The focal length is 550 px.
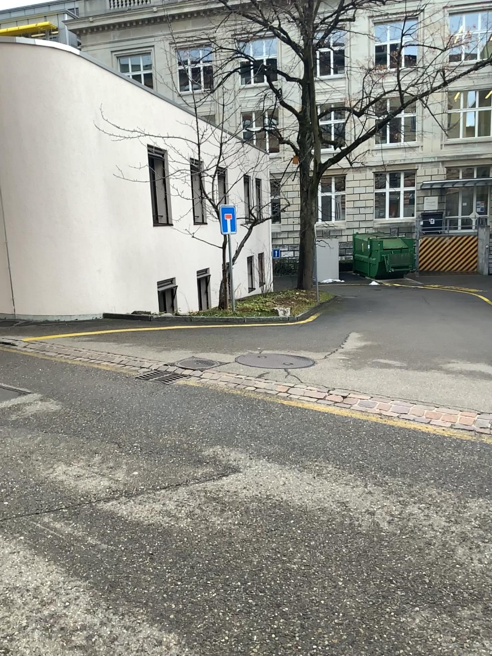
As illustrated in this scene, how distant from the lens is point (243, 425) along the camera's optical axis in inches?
170

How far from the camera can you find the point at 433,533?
2.80 meters

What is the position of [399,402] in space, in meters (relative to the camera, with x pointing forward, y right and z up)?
(4.83, 1.37, -0.72)

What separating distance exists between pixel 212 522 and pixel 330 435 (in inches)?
58.1

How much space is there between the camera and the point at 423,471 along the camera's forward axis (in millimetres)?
3494

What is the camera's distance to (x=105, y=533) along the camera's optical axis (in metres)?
2.79

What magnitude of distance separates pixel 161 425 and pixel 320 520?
1.75m

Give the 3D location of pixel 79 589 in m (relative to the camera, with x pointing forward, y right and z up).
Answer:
(2.36, -0.72, -1.16)

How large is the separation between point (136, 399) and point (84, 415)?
0.56m

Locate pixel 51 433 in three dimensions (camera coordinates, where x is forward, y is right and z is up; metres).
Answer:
(4.08, -1.45, -0.84)

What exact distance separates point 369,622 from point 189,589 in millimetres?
759

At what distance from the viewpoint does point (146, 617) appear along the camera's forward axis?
2.20 meters

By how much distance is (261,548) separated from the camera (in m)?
2.66

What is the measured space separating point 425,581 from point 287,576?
613mm

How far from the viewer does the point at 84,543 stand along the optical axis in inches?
106

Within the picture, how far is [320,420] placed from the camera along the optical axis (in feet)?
14.5

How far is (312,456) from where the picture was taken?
3744 mm
